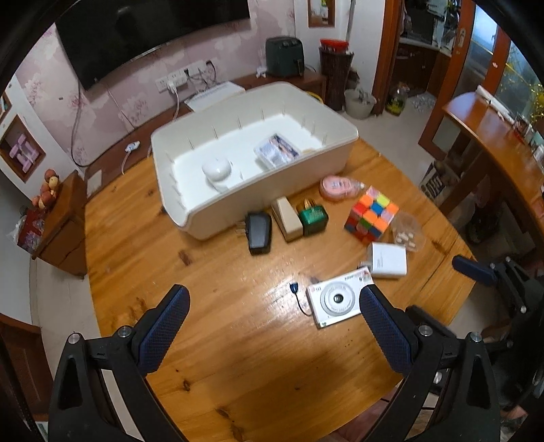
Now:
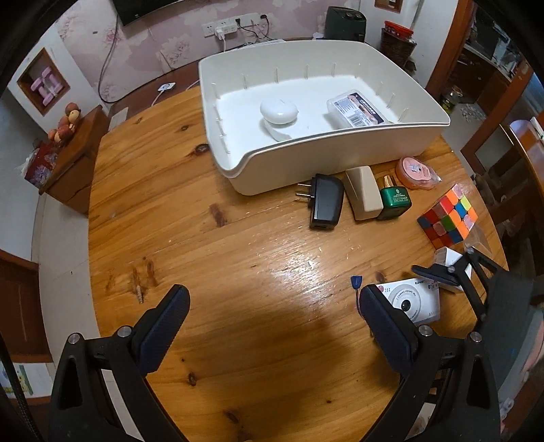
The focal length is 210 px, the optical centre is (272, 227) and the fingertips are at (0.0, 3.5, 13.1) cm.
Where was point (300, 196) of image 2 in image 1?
[239, 232]
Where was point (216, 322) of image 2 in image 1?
[197, 336]
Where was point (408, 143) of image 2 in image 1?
[323, 166]
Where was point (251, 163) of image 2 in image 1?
[195, 218]
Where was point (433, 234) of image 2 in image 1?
[360, 235]
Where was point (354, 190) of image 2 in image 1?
[278, 218]
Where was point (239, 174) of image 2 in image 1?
[189, 228]
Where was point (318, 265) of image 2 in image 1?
[261, 281]
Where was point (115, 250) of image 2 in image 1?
[114, 297]
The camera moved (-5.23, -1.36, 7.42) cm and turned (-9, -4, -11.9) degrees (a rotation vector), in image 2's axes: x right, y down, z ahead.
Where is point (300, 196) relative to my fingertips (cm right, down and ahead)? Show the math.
In image 1: (239, 232)
Lens distortion: small
With the camera's turn undone = (239, 232) rotated by (9, 4, 11.9) degrees = (257, 194)
Parallax in x = 257 - 300 = -43 px
Pixels from centre = 257 - 272 = -15 px
Depth = (focal length * move right - pixels from centre * move ahead) / parallax = (210 * (-5.23) - (-15) * 7.42) / (-43) = (-1098.3 - (-111.3)) / (-43) = -987 / (-43) = 23.0 cm
Right of the camera = (x - centre x) * depth / focal length = (300 - 272) * 23.0 / 210 = 3.1 cm
Down from the camera = (y - centre y) * depth / focal length = (196 - 227) * 23.0 / 210 = -3.4 cm
Offset = (right, down, depth) - fingertips = (3.1, -3.4, 23.0) - (0.0, 3.5, 13.1) = (3.1, -6.9, 9.9) cm
If I closed now, would that point be between the fingertips? no
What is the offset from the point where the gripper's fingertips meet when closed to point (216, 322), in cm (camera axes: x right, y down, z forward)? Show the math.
In image 1: (197, 336)
Lens distortion: too large to triangulate
Depth ≈ 19.6 cm
Right of the camera ≈ -5.8 cm
Down from the camera ≈ 9.9 cm
Offset = (right, down, depth) - fingertips = (-5.8, 9.9, 19.6) - (0.0, 3.5, 13.1) = (-5.8, 6.4, 6.5) cm
If I closed now, would that point be between the fingertips? no
